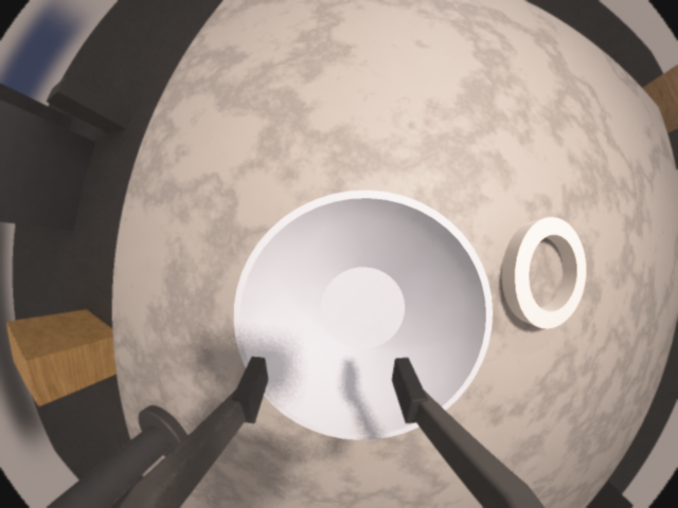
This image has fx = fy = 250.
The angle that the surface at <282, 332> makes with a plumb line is 33 degrees.
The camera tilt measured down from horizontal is 85 degrees.
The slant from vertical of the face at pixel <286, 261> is 31 degrees.
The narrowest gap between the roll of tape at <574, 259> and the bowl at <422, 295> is 7.1 cm.
